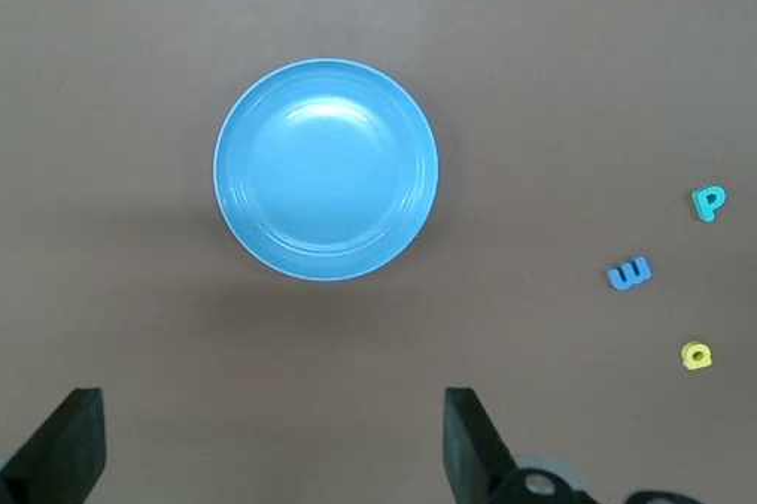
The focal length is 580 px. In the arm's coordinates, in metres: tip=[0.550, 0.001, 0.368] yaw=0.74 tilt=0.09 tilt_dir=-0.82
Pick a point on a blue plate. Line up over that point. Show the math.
Blue plate: pixel (327, 169)
Spot straight below the gripper: (299, 180)
Offset right in the picture ≈ 0.025 m
Offset up in the picture ≈ 0.010 m
Picture right, in the arm's axes = (cos(yaw), sin(yaw)) = (cos(0.74), sin(0.74)) = (0.738, 0.674)
Picture up, in the arm's axes = (-sin(yaw), cos(yaw)) = (-0.674, 0.738)
Move = offset right · picture right + offset up · picture up = 0.025 · (0.738, 0.674) + 0.010 · (-0.674, 0.738) = (0.012, 0.024) m
Target = tip + move = (0.550, 0.001) + (0.012, 0.024) = (0.562, 0.025) m
Distance to move = √(0.012² + 0.024²) = 0.027 m
Lined up before the move (within 0.02 m)? 0.027 ≥ 0.02, so no
